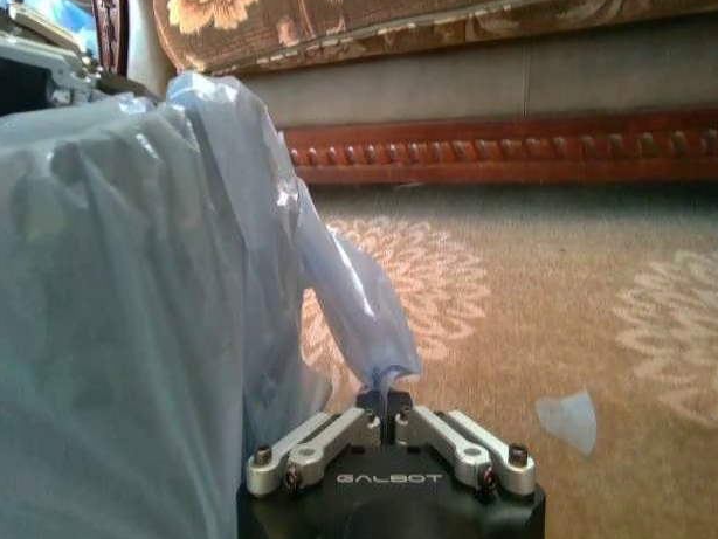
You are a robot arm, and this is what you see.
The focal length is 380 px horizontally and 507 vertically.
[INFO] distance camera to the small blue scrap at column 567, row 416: 14.6 in.
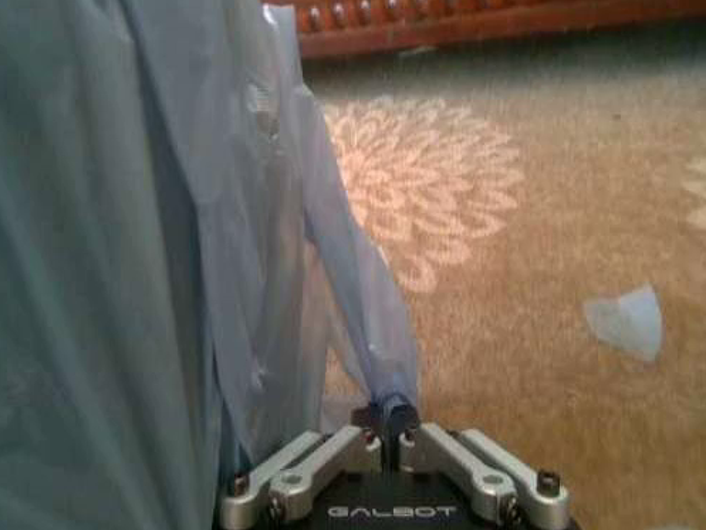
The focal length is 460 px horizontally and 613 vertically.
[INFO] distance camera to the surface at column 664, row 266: 15.1 in.
